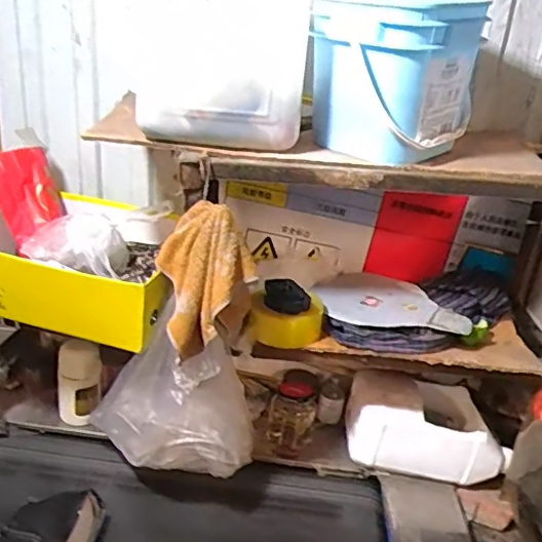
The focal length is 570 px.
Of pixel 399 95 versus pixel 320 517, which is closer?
pixel 399 95

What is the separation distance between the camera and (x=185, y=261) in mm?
798

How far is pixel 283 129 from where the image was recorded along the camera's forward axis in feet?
2.617

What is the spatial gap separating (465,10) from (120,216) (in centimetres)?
61.8

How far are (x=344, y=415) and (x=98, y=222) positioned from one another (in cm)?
61.2

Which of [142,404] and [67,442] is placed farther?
[67,442]

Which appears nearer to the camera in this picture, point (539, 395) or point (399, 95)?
point (399, 95)

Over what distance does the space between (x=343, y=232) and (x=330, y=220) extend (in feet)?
0.116

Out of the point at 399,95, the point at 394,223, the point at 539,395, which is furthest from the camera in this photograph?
the point at 394,223

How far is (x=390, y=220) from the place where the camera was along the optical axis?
109.7 centimetres

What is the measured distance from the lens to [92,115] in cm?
120.1

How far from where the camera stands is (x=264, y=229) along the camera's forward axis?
3.586 ft

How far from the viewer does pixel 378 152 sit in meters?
0.854

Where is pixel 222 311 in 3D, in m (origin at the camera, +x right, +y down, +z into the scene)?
(-0.065, 0.054, 0.769)

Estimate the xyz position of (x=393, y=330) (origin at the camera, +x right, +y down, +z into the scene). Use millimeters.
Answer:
(197, 95, 920)

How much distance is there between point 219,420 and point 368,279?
1.221 feet

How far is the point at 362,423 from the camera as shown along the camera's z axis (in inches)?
40.42

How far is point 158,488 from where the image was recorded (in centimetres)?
98.7

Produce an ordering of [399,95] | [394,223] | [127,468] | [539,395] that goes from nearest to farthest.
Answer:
[399,95], [539,395], [127,468], [394,223]

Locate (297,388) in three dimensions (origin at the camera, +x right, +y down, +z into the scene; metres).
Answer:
(0.048, 0.213, 1.040)

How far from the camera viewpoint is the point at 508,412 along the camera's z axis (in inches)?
45.50

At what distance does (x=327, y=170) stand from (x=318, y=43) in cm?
17.8

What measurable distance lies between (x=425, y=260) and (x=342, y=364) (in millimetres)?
270
